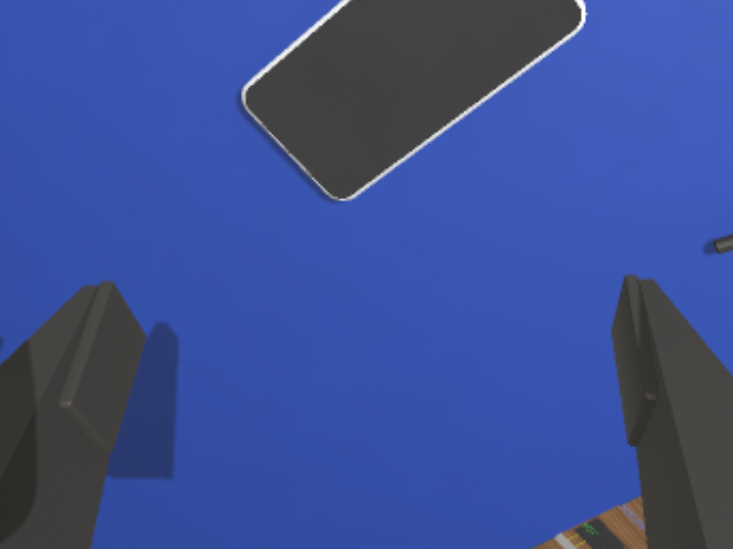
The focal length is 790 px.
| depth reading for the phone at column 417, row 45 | 34.5 cm |
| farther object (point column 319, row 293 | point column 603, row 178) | Point column 319, row 293 |
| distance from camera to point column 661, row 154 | 35.6 cm |
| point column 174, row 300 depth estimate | 46.4 cm |
